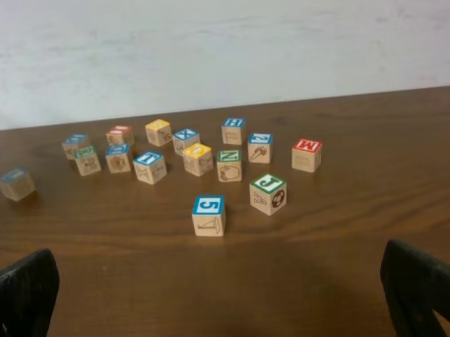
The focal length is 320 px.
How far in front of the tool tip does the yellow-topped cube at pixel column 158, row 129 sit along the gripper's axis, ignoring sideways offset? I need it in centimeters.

39.8cm in the pointing direction.

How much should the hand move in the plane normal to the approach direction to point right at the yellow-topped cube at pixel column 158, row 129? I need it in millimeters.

To center the yellow-topped cube at pixel column 158, row 129 on the tool axis, the gripper moves 87mm to the left and 95mm down.

